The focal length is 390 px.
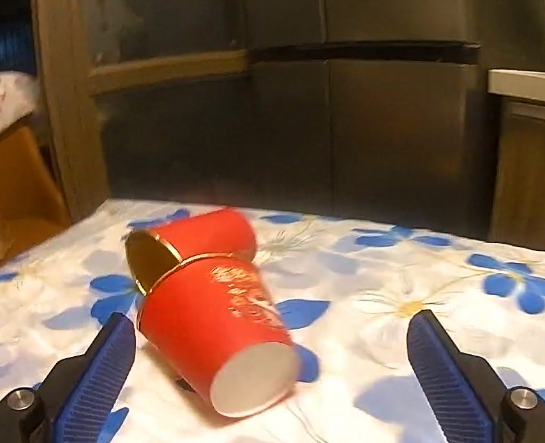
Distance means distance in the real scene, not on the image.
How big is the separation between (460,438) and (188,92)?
1190 millimetres

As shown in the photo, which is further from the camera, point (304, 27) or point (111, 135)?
point (111, 135)

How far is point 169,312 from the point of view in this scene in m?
0.209

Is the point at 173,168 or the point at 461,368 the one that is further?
the point at 173,168

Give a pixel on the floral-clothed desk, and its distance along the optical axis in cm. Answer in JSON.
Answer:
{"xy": [527, 322], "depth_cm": 23.1}

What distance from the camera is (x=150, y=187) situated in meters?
1.154

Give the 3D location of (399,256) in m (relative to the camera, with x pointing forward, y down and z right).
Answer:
(0.334, 0.031, 0.111)

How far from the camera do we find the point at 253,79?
1164mm

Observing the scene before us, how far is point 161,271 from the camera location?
0.874 ft

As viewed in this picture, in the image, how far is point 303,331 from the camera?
252 millimetres

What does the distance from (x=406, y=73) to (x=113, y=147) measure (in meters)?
0.789

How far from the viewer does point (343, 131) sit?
93.1 cm

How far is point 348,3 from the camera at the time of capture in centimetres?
77.2

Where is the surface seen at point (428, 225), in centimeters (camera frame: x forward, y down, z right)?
(81.8, 0.8, 34.1)

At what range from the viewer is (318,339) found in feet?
0.801

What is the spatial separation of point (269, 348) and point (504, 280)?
0.713 ft

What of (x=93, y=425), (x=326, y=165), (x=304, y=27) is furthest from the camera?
(x=326, y=165)

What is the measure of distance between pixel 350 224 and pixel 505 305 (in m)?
0.193
